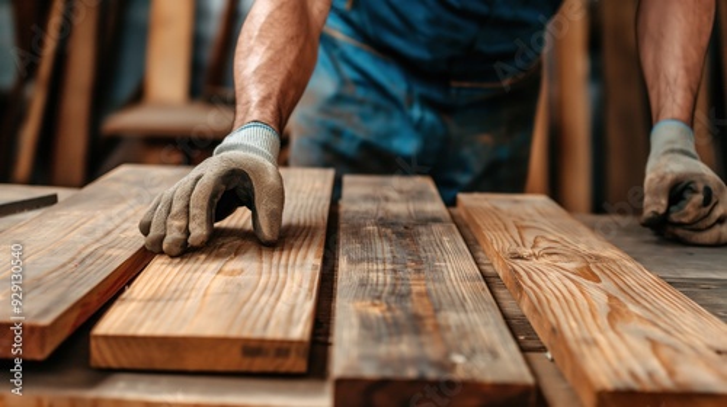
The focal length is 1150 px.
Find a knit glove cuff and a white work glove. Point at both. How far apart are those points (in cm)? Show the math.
Knit glove cuff: at (253, 141), depth ≈ 140.0 cm
White work glove: at (221, 194), depth ≈ 132.5 cm
Gap across the image ≈ 7.1 cm
Depth gap = 140.0 − 132.5 = 7.5 cm
Distance = √(gap across the image² + depth gap²) = √(7.1² + 7.5²) = 10.3 cm
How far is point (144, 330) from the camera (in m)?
1.053
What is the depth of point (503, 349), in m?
1.044
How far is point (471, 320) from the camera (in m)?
1.103
